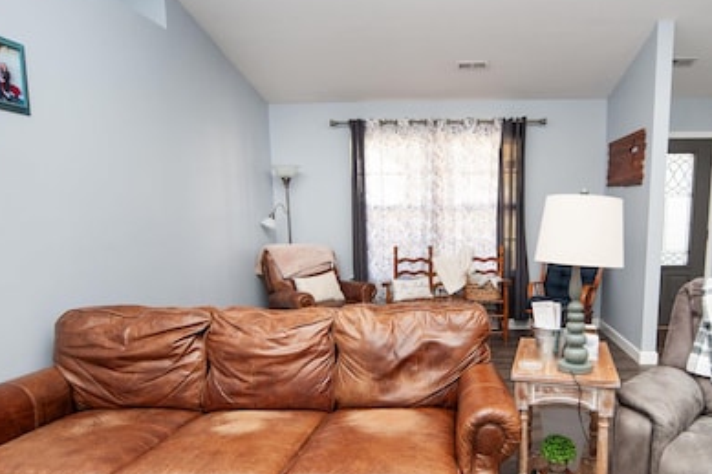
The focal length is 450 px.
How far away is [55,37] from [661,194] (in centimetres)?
372

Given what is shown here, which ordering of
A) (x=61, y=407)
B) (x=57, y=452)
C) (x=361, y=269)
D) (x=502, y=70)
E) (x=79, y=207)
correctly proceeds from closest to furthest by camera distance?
(x=57, y=452) → (x=61, y=407) → (x=79, y=207) → (x=502, y=70) → (x=361, y=269)

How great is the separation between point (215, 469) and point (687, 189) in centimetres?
493

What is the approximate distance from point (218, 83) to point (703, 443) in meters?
4.12

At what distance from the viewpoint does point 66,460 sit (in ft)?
5.29

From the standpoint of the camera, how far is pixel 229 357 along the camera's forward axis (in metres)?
2.03

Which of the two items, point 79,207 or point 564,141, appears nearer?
point 79,207

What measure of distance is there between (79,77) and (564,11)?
119 inches

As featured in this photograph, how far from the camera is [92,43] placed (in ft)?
9.09

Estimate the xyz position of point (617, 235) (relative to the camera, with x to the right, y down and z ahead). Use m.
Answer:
(0.99, -0.01, 1.53)

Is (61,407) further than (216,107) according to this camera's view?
No

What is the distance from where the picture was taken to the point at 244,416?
1.89 meters

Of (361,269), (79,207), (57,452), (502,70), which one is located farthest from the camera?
(361,269)

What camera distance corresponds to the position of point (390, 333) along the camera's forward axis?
1914mm

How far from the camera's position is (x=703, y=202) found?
13.5 ft

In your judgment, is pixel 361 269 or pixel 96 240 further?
pixel 361 269

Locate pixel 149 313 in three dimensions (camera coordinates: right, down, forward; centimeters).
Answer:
(-88, 36, 219)

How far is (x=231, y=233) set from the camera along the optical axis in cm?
415

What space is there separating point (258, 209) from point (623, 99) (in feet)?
12.0

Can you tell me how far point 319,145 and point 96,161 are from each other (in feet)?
8.74

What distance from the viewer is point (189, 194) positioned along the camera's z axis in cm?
354

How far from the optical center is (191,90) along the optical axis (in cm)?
367

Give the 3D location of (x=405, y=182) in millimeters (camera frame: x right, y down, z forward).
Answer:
(583, -578, 4876)
